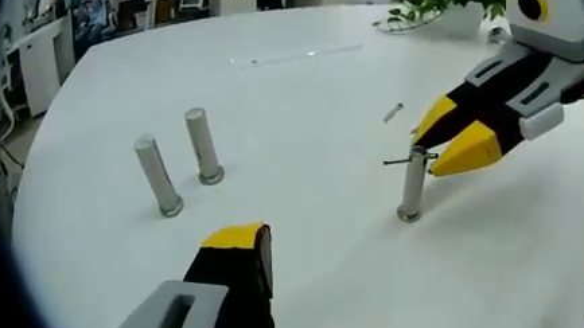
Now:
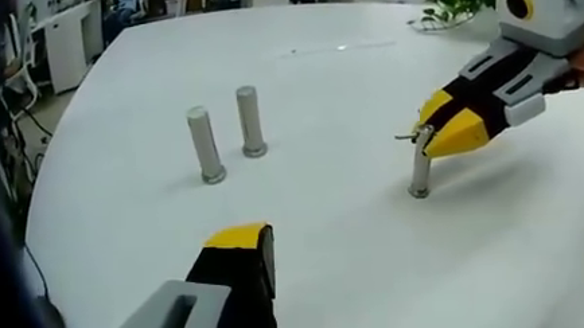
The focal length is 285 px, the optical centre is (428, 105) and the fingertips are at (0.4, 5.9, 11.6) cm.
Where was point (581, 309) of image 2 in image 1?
out of view
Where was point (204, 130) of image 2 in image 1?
[154, 160]
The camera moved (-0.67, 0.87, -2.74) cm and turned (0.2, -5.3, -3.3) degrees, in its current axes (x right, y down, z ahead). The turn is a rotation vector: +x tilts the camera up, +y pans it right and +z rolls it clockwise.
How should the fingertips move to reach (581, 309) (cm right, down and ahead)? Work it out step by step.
In image 1: out of view, so can't triangulate
Estimated depth ≈ 14.5 cm
Right of the camera ≈ 11.2 cm
Down from the camera ≈ 14.9 cm
Offset = (right, down, depth) − fingertips = (11.2, 14.9, 14.5) − (0.4, 5.9, 11.6) = (10.8, 9.0, 2.9) cm
Would closing now pinch that exact spot? no
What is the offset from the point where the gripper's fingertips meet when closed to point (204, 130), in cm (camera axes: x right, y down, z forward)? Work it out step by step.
In image 1: (154, 160)
Lens distortion: too large to triangulate
Estimated depth ≈ 17.2 cm
Right of the camera ≈ -17.5 cm
Down from the camera ≈ 2.0 cm
Offset = (right, down, depth) − fingertips = (-17.5, 2.0, 17.2) − (0.4, 5.9, 11.6) = (-17.9, -3.9, 5.6) cm
Would closing now pinch that exact spot? no
